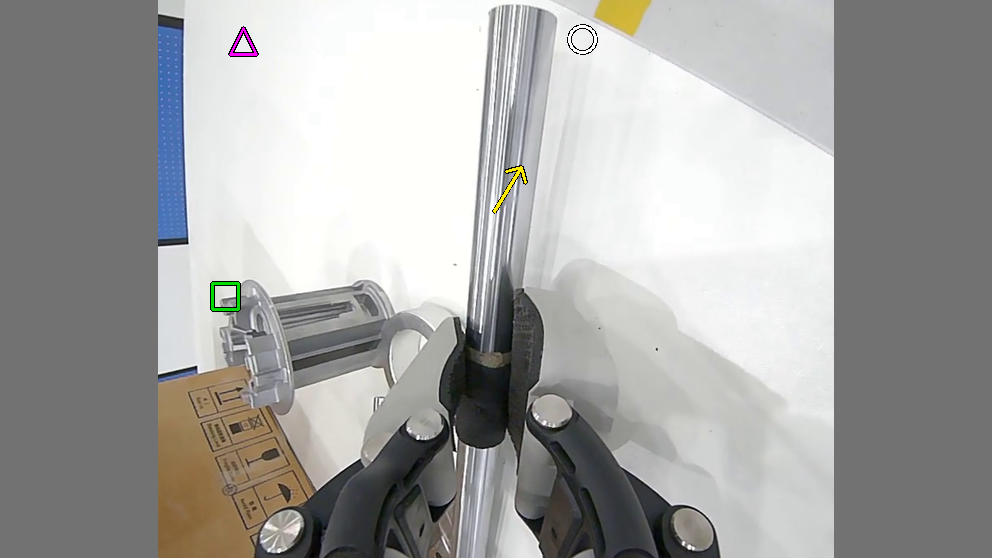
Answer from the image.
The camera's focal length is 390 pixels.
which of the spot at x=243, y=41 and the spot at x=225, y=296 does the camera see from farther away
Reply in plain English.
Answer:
My answer is the spot at x=225, y=296.
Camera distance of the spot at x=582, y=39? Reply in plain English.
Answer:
The spot at x=582, y=39 sits about 101 mm away.
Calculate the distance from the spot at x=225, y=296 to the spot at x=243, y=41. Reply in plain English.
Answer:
I'd say 253 mm.
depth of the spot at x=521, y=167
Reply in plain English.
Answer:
Roughly 107 mm from the viewpoint.
